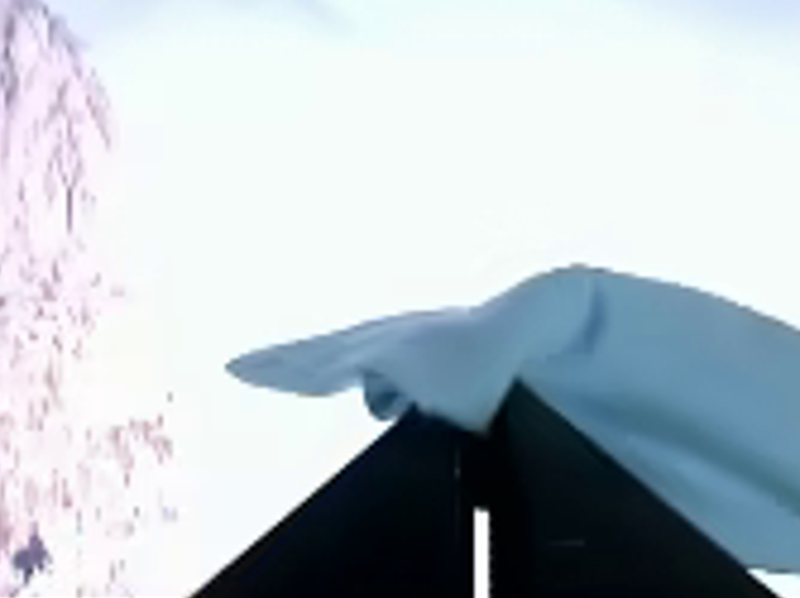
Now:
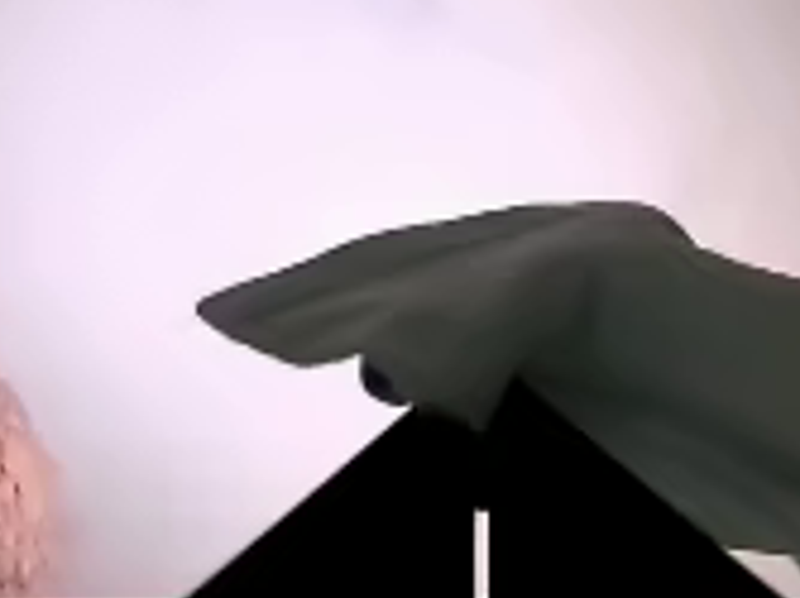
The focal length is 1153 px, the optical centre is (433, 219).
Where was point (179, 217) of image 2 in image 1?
[339, 196]
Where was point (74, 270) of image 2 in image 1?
[270, 239]
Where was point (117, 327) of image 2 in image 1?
[302, 276]
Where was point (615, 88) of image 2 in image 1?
[629, 78]
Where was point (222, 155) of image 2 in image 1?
[365, 150]
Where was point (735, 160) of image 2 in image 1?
[721, 116]
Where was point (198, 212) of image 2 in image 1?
[352, 191]
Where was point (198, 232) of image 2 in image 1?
[353, 204]
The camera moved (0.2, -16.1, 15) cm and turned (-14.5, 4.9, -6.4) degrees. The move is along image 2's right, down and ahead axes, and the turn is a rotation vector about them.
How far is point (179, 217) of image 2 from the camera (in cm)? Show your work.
In image 1: (339, 196)
Lens distortion: small
With the camera's turn undone = (339, 196) rotated by (14.5, -4.9, 6.4) degrees = (253, -122)
Disparity in y = -122 - 217 = -339 px
Pixels from centre = -122 - 219 = -341 px
Depth = (focal length * move down - pixels from centre * move ahead) / disparity = (1153 * (-16.1) - (-341) * 15) / (-339) = (-18563.3 - (-5115)) / (-339) = -13448.3 / (-339) = 39.7 cm
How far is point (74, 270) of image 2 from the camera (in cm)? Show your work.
In image 1: (270, 239)
Lens distortion: small
With the camera's turn undone = (270, 239) rotated by (14.5, -4.9, 6.4) degrees = (177, -85)
Disparity in y = -85 - 270 = -355 px
Pixels from centre = -85 - 219 = -304 px
Depth = (focal length * move down - pixels from centre * move ahead) / disparity = (1153 * (-16.1) - (-304) * 15) / (-355) = (-18563.3 - (-4560)) / (-355) = -14003.3 / (-355) = 39.4 cm
